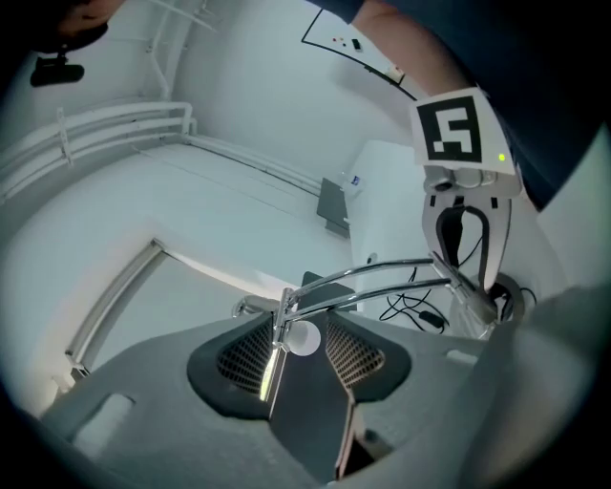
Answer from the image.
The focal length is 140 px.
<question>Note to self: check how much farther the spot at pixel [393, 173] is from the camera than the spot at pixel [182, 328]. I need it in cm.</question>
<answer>26.0</answer>
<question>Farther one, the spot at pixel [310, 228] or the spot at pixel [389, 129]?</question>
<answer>spot at pixel [389, 129]</answer>
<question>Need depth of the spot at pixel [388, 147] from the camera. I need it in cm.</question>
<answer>85.1</answer>
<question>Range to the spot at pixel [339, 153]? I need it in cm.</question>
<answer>133.6</answer>
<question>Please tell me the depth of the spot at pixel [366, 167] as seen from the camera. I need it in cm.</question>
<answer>111.3</answer>
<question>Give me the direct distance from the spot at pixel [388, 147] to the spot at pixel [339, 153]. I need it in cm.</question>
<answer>59.3</answer>
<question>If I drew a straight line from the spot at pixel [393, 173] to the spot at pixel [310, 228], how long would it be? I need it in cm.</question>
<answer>60.2</answer>
